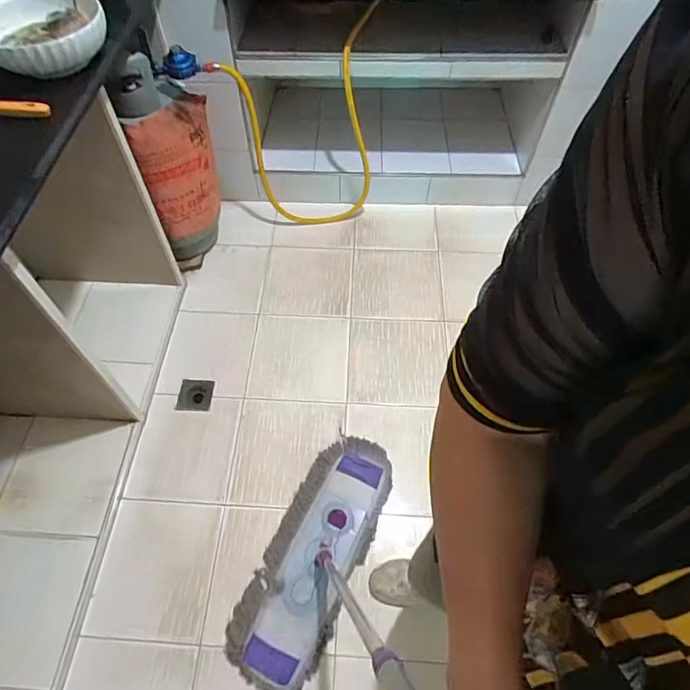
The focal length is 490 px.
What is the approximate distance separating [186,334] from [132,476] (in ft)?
1.460

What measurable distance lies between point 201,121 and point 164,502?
1.042m

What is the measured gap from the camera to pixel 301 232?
5.669ft

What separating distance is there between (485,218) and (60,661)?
67.54 inches

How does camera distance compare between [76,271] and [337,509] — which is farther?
[76,271]

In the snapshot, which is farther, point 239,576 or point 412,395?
point 412,395

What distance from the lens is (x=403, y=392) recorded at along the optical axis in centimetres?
141.5

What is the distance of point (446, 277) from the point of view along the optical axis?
1619 mm

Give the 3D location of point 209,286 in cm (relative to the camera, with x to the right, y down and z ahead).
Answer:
(-44.3, -19.2, 158.8)

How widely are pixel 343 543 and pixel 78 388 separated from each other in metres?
0.760

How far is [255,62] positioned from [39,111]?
0.749 m

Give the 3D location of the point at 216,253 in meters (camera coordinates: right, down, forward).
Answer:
(-0.440, -0.315, 1.655)

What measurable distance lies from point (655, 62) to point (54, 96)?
1.261 metres

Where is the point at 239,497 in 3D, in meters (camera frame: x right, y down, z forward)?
(-0.271, 0.388, 1.279)

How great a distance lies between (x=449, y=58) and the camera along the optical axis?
4.386ft

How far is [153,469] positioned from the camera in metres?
1.305

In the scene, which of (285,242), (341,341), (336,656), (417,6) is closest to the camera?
(336,656)

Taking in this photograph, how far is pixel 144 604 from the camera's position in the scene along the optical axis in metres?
1.140

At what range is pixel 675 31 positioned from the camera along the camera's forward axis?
15.2cm

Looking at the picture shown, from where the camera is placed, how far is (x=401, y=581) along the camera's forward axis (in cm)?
114.0

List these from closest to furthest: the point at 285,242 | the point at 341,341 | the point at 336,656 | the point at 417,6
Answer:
1. the point at 336,656
2. the point at 417,6
3. the point at 341,341
4. the point at 285,242

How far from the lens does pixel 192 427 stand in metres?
1.381
